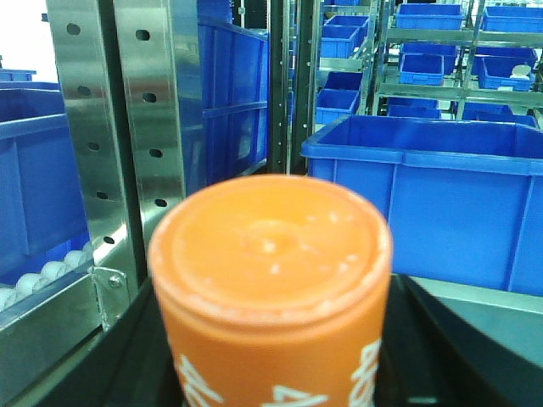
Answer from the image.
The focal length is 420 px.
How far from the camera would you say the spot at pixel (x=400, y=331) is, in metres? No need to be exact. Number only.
0.09

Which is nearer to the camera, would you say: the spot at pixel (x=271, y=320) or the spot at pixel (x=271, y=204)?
spot at pixel (x=271, y=320)

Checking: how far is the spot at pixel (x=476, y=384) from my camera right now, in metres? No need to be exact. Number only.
0.07

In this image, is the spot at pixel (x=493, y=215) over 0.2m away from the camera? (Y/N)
Y.

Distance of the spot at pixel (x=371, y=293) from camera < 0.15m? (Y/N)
Y.

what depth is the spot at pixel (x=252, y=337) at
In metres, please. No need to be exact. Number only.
0.07

